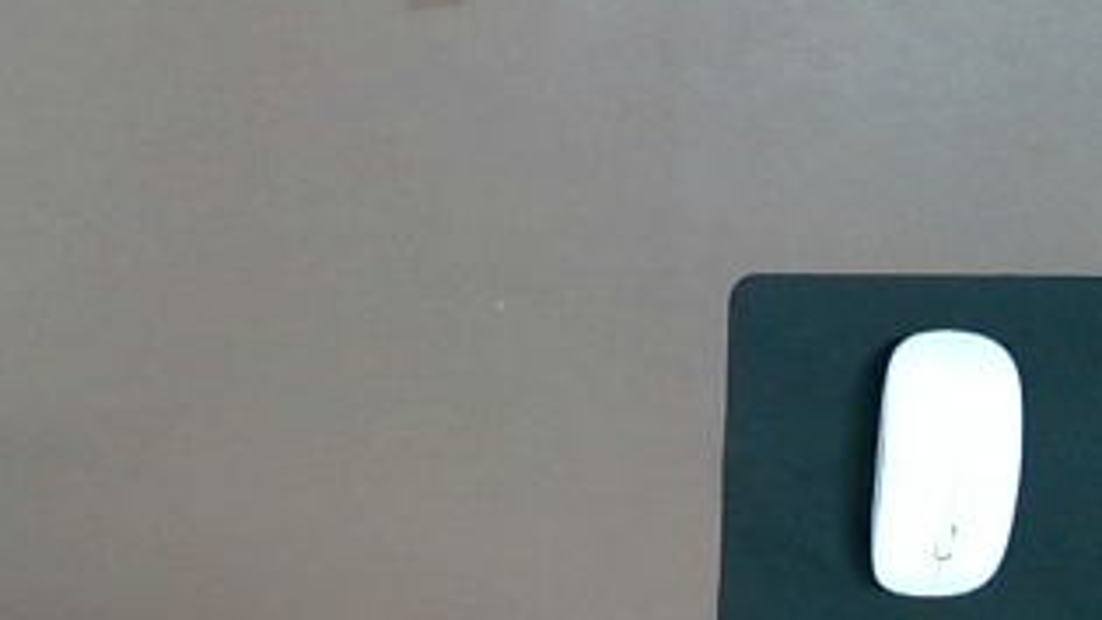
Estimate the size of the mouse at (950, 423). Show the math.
True span ≈ 11.4 cm
Edge pixels: (939, 598), (957, 329)
Span in pixels = √((957 − 939)² + (598 − 329)²) = 270 px
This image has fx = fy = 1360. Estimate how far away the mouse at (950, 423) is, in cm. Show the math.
Distance = focal length × true span ÷ span in pixels = 1360 × 11.4 ÷ 270 = 57.4 cm
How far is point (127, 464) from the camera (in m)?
0.561
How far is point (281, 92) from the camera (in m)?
0.543
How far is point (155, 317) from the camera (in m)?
0.553
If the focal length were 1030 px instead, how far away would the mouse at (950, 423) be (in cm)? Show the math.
Distance = focal length × true span ÷ span in pixels = 1030 × 11.4 ÷ 270 = 43.5 cm
